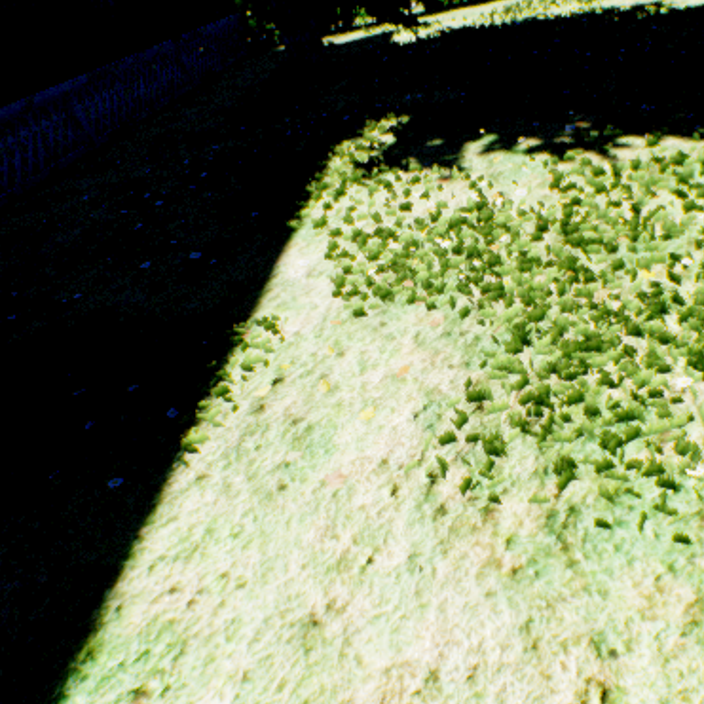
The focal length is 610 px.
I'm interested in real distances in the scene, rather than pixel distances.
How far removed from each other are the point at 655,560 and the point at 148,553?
2091mm

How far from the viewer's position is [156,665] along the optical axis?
2.33 m

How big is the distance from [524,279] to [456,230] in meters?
0.97

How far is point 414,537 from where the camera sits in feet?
7.96

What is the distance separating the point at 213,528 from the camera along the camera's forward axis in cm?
281

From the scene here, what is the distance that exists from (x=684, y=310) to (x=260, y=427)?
7.65ft

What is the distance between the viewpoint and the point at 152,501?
3.09 metres

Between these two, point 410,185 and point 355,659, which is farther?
point 410,185

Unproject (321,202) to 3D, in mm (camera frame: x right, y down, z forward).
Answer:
(-263, -1486, 6095)

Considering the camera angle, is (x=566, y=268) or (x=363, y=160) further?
(x=363, y=160)

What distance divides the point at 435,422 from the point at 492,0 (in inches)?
712

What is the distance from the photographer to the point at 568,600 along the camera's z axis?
200 cm

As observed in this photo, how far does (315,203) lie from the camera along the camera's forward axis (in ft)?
19.6

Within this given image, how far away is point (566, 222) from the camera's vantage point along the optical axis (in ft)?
14.0

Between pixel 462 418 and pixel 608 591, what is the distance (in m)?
1.07

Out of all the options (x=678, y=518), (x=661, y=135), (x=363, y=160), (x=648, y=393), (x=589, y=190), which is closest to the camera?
(x=678, y=518)

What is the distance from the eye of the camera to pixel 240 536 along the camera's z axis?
273 centimetres

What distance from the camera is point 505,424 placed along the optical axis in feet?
9.17

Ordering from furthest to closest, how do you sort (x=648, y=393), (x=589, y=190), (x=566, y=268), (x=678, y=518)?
(x=589, y=190) > (x=566, y=268) > (x=648, y=393) > (x=678, y=518)

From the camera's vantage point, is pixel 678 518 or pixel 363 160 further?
pixel 363 160

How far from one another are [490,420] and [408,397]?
0.49 meters

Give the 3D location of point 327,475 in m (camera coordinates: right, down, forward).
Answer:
(-0.10, 0.57, 2.87)

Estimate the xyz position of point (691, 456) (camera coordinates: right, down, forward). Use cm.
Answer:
(138, 42, 228)
